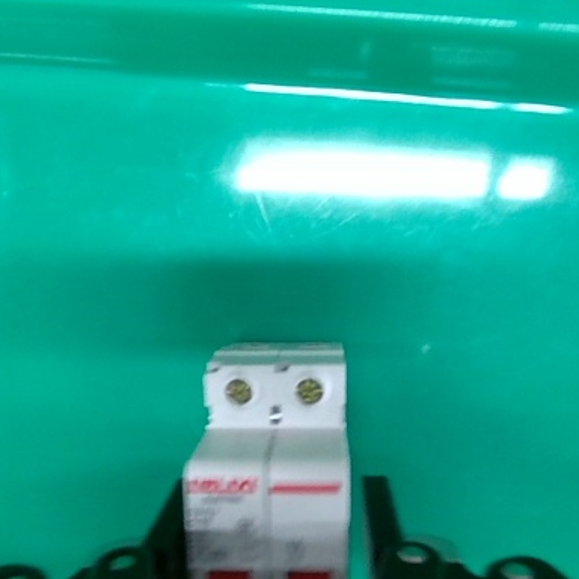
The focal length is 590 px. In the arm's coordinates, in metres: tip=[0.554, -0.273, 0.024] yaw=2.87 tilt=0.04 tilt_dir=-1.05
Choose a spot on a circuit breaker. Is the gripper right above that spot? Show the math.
Circuit breaker: pixel (272, 487)
Going straight down, the gripper lands at: (281, 507)
Error right in the picture ≈ 0.001 m
Error up in the picture ≈ 0.022 m
Picture right, in the arm's axes = (cos(yaw), sin(yaw)) = (cos(2.87), sin(2.87)) = (-0.963, 0.268)
Picture up, in the arm's axes = (-sin(yaw), cos(yaw)) = (-0.268, -0.963)
Move = error right × picture right + error up × picture up = 0.001 × (-0.963, 0.268) + 0.022 × (-0.268, -0.963) = (-0.007, -0.021) m
Target = tip + move = (0.554, -0.273) + (-0.007, -0.021) = (0.547, -0.294) m
Length of the move = √((-0.007)² + (-0.021)²) = 0.022 m
Lined up (within 0.02 m)? 0.022 ≥ 0.02, so no
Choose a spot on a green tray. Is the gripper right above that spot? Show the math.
Green tray: pixel (15, 308)
Going straight down, the gripper lands at: (281, 507)
Error right in the picture ≈ -0.090 m
Error up in the picture ≈ 0.054 m
Picture right, in the arm's axes = (cos(yaw), sin(yaw)) = (cos(2.87), sin(2.87)) = (-0.963, 0.268)
Picture up, in the arm's axes = (-sin(yaw), cos(yaw)) = (-0.268, -0.963)
Move = error right × picture right + error up × picture up = -0.090 × (-0.963, 0.268) + 0.054 × (-0.268, -0.963) = (0.072, -0.076) m
Target = tip + move = (0.554, -0.273) + (0.072, -0.076) = (0.626, -0.349) m
Length of the move = √(0.072² + (-0.076)²) = 0.105 m
Lined up (within 0.02 m)? 0.105 ≥ 0.02, so no
